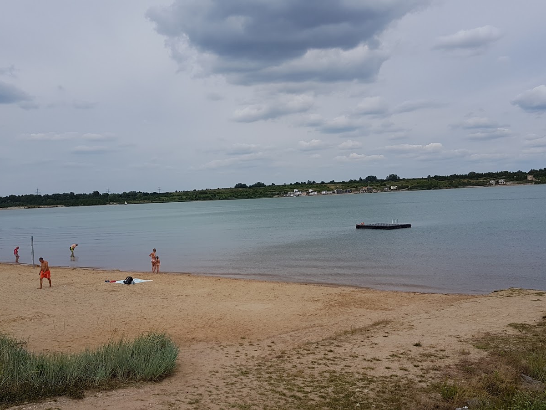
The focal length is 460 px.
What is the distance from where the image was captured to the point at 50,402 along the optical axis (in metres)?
6.11

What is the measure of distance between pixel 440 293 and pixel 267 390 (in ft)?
43.3

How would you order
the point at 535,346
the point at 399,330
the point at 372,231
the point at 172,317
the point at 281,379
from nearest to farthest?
the point at 281,379 → the point at 535,346 → the point at 399,330 → the point at 172,317 → the point at 372,231

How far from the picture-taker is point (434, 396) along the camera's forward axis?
22.4 ft

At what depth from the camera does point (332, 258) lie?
29875 mm

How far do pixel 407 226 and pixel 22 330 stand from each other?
4514 centimetres

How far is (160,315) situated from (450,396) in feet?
30.4

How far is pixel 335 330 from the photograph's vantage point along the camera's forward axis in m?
11.7

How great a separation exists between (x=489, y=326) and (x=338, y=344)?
368 cm

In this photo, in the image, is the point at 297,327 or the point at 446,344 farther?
the point at 297,327

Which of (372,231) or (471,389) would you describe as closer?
(471,389)

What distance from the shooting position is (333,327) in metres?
12.2

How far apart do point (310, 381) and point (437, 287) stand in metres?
14.1

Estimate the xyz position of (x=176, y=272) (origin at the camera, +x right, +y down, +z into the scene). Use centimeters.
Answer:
(-548, 383, 2551)

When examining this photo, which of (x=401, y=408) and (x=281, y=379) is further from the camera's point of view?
(x=281, y=379)

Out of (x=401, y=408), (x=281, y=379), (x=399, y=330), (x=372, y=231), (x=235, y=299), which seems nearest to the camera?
(x=401, y=408)

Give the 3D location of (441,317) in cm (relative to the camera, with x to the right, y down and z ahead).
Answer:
(443, 299, 1243)

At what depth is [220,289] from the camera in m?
18.9

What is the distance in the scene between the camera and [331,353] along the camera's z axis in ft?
30.5

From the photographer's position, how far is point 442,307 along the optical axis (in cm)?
1449

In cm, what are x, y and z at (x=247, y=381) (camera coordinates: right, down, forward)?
(-43, 291, 753)

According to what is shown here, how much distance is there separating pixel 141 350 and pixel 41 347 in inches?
137

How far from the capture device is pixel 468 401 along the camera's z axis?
260 inches
